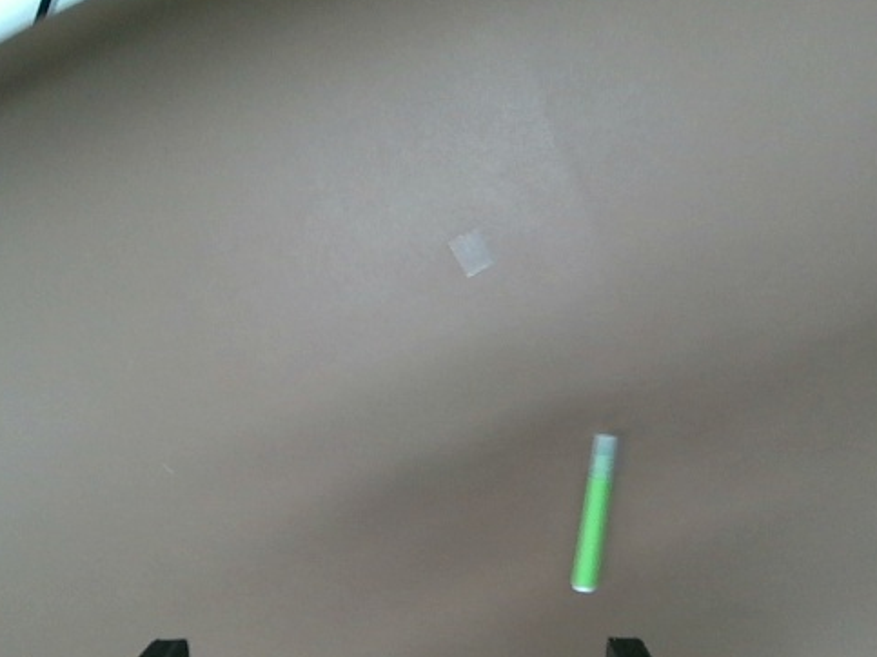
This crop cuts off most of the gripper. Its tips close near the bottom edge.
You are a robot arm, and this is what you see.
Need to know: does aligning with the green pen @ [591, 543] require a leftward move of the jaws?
No.

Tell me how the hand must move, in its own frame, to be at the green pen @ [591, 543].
12.7 cm to the right; 9.8 cm down; 39.2 cm forward.

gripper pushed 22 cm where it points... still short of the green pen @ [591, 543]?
Yes.

